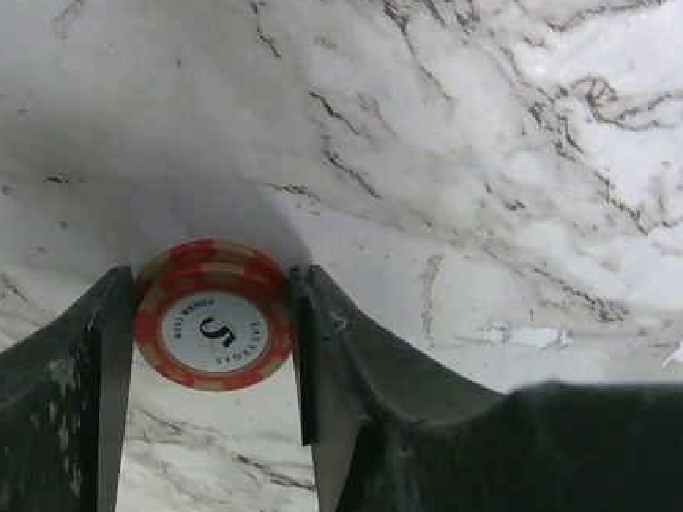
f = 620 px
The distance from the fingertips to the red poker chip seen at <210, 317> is 0.9 cm.
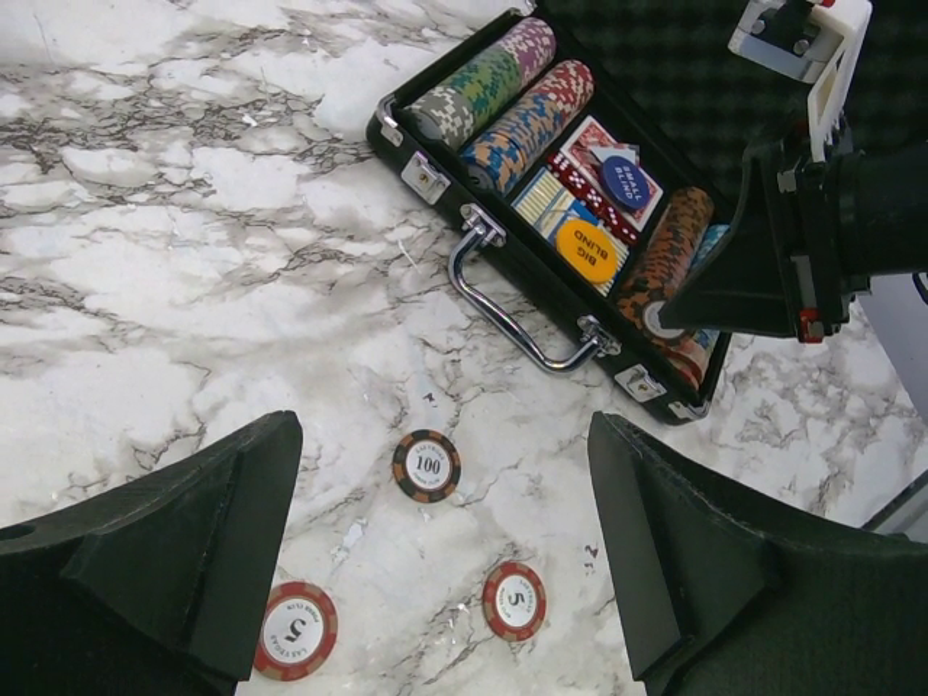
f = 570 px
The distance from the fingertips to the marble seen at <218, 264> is 20.1 cm.
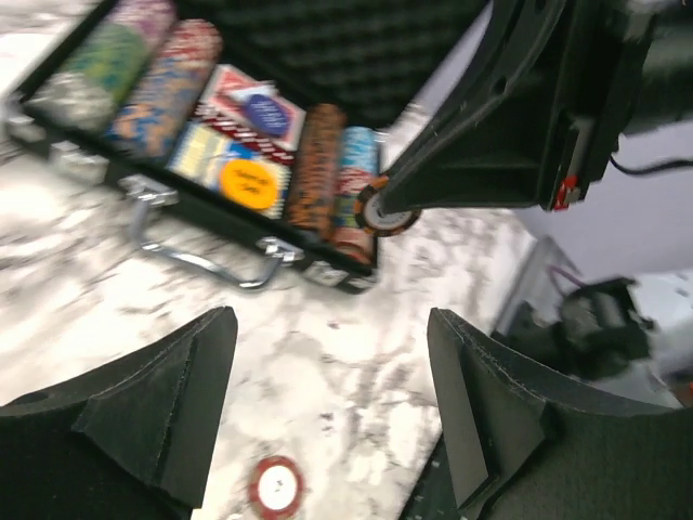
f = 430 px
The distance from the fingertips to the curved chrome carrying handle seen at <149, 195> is 20.7 cm.
